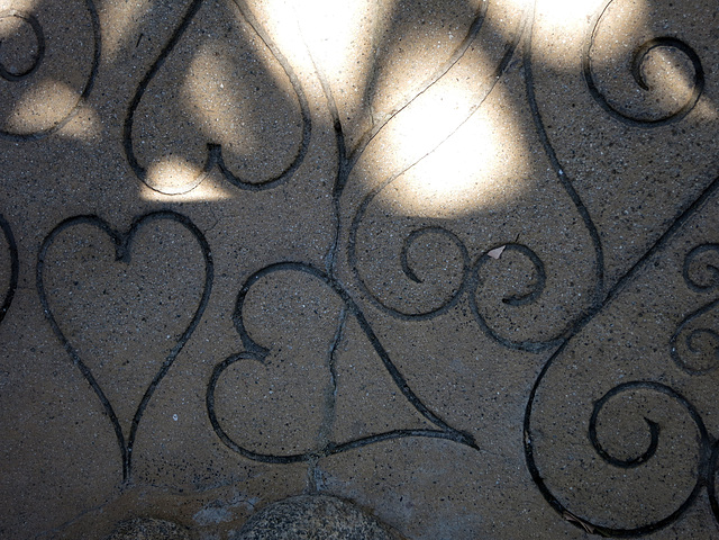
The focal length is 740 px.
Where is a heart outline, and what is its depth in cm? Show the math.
Position in the image: (124, 255)
Edges: (124, 480), (137, 217)
Apparent size = √((137 − 124)² + (480 − 217)²) = 263 px
Physical size ≈ 29.2 cm
Distance from the camera = focal length × physical size / apparent size = 740 × 29.2 / 263 = 82.2 cm
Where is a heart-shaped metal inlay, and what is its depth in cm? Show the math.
Position in the image: (123, 305)
Edges: (123, 476), (138, 217)
Apparent size = √((138 − 123)² + (476 − 217)²) = 259 px
Physical size ≈ 28.8 cm
Distance from the camera = focal length × physical size / apparent size = 740 × 28.8 / 259 = 82.3 cm
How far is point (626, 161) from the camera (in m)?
0.771
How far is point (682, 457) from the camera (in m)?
0.767
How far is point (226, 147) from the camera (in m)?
0.816
